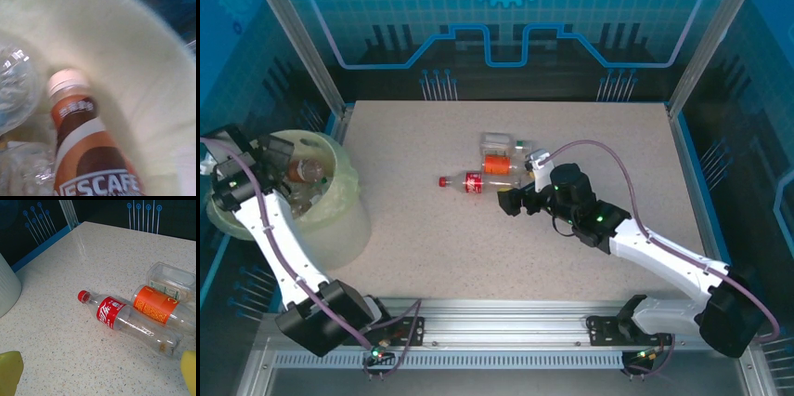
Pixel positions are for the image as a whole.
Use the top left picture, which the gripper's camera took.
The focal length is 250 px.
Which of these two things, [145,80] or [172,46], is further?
[145,80]

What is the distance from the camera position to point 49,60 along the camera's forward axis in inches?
7.42

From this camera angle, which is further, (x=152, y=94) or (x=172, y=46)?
(x=152, y=94)

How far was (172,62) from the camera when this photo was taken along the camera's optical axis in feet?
0.53

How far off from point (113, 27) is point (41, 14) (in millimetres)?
44

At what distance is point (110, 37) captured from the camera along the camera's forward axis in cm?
16.2

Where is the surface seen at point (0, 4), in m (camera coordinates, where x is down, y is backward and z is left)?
(-0.049, -0.128, 0.050)

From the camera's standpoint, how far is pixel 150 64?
17.0cm

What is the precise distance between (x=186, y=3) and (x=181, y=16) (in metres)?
0.04

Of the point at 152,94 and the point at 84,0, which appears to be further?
the point at 152,94

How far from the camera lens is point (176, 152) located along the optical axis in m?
0.19

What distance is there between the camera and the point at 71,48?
176mm

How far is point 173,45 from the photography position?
15.3 cm

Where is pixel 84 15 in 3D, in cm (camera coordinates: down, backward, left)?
(-4.9, -14.9, 0.8)

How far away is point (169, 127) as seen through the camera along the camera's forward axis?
0.19 m

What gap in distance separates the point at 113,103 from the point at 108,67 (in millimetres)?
40
